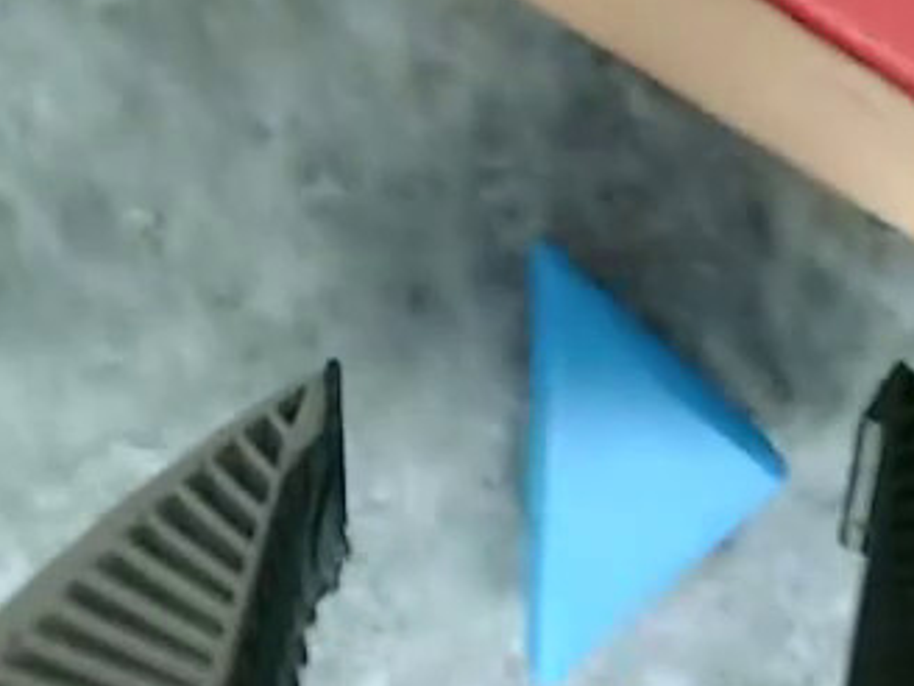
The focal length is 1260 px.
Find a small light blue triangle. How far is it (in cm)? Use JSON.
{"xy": [625, 464], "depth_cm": 11.7}
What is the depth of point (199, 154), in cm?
10.8
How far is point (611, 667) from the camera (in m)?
0.137
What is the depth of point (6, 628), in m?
0.091
